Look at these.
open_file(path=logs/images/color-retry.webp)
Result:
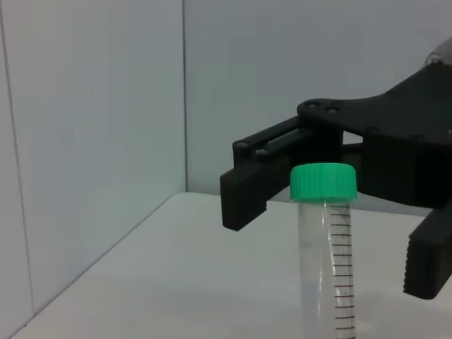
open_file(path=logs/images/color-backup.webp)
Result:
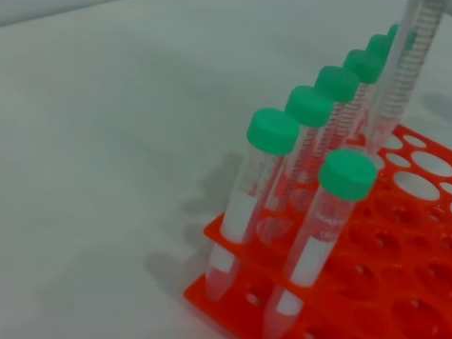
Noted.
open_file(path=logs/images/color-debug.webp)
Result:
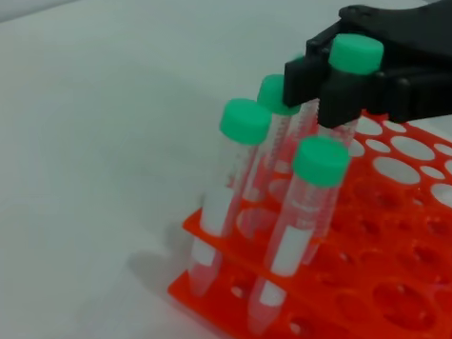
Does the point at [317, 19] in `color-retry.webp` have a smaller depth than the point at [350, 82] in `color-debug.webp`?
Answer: No.
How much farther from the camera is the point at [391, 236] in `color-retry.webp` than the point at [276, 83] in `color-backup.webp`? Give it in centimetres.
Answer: 18.1
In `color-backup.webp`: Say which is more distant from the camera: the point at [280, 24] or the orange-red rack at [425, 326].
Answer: point at [280, 24]
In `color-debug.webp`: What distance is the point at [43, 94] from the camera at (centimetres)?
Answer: 43.2
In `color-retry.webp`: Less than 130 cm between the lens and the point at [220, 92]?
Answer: Yes.
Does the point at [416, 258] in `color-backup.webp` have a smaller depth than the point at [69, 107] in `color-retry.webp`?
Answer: Yes.
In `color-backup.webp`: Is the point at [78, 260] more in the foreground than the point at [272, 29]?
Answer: Yes.
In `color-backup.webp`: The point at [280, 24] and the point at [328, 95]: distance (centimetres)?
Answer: 39.8
